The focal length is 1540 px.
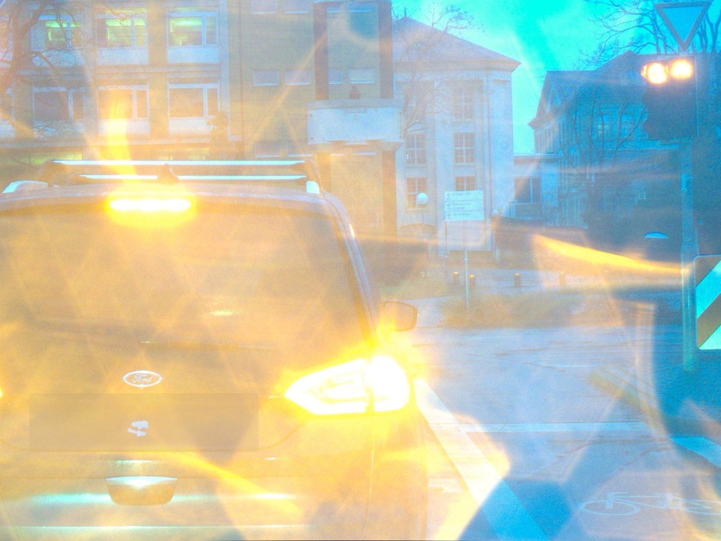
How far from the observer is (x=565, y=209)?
12.7m

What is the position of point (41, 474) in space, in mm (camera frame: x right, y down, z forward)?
(-972, 616, 4685)

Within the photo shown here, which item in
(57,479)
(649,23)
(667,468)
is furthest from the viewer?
(649,23)

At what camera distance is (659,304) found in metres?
12.6

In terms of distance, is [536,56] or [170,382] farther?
[536,56]

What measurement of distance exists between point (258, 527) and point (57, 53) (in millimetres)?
8687

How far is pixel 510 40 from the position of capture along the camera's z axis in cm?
1578

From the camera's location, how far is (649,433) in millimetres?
12501

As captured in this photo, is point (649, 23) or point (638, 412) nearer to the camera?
point (638, 412)

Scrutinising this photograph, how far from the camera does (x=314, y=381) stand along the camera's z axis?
4.80 meters

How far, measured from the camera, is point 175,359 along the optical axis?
4.72 meters

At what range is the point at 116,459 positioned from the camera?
467 centimetres

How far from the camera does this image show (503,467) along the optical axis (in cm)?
1258

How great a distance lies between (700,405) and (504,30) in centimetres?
494

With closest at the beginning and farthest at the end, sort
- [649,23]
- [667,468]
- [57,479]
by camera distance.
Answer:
[57,479] → [667,468] → [649,23]

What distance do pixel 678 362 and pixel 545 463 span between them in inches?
53.1

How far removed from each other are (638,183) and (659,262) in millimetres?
658

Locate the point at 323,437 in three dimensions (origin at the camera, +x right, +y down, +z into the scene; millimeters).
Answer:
(-115, 510, 4765)

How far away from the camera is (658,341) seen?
495 inches

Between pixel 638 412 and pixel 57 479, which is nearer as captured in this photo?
pixel 57 479

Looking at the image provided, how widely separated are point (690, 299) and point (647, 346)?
0.51 meters

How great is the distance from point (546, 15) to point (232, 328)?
37.5 ft

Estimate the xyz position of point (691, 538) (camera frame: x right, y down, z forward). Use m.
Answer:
(2.64, 2.12, 12.36)
